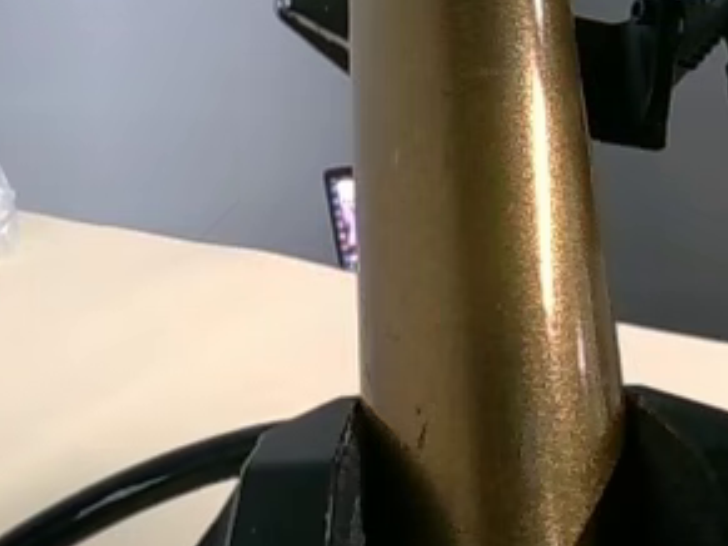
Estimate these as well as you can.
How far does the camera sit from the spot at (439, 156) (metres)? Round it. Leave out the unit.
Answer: 0.10
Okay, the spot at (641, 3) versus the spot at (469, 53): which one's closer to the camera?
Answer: spot at (469, 53)
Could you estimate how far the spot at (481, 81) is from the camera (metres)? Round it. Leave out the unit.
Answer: 0.10
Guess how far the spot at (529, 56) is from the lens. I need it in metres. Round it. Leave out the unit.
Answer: 0.10
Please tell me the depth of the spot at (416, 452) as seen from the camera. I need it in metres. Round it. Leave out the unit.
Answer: 0.09
